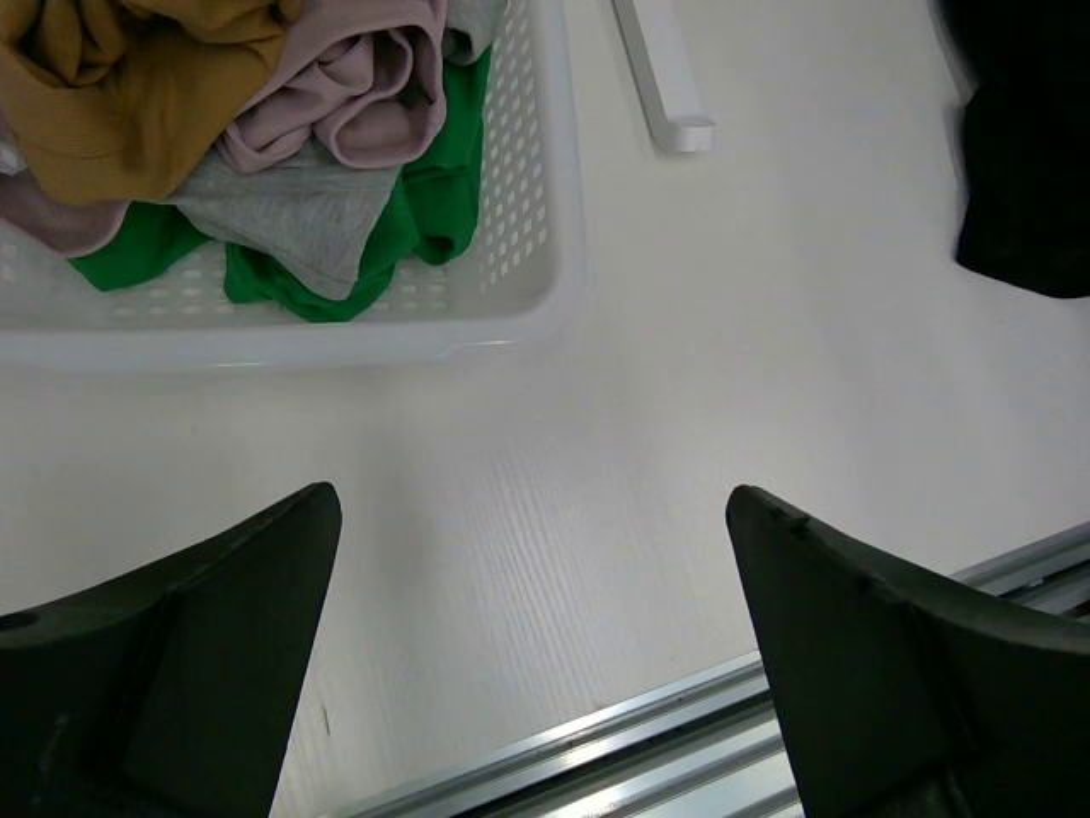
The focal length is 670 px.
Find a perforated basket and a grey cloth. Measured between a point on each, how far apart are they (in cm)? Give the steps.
Perforated basket: pixel (513, 288), depth ~ 31.3 cm
Grey cloth: pixel (309, 212), depth ~ 28.7 cm
Difference in the image plane ~ 9.2 cm
Depth difference = 31.3 - 28.7 = 2.6 cm
Total distance = sqrt(difference in the image plane**2 + depth difference**2) = sqrt(9.2**2 + 2.6**2) = 9.6 cm
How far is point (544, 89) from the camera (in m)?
0.30
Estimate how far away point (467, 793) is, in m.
0.34
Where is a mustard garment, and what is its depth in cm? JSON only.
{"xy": [120, 89], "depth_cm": 25.5}
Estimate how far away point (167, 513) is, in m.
0.32
